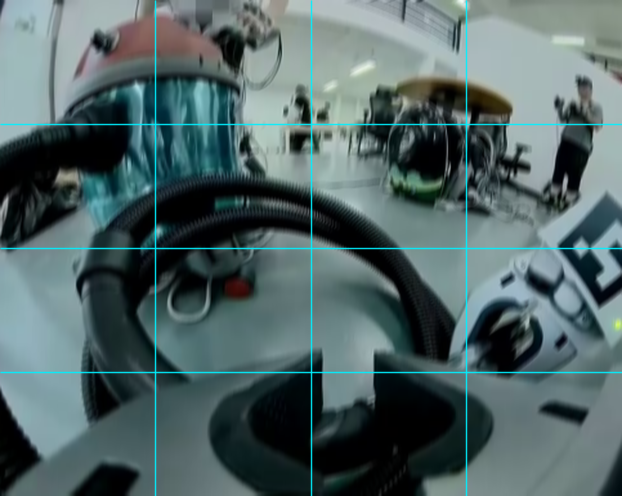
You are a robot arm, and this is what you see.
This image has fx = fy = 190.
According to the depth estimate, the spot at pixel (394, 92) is 2.45 m from the camera.
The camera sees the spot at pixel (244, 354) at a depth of 0.22 m.
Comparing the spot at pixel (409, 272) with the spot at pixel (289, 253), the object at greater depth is the spot at pixel (289, 253).
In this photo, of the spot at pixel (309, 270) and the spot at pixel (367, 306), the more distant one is the spot at pixel (309, 270).
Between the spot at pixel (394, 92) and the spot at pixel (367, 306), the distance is 3.59 m.
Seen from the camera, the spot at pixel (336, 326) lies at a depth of 0.25 m.
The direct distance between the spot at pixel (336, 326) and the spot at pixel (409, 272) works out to 0.12 m.
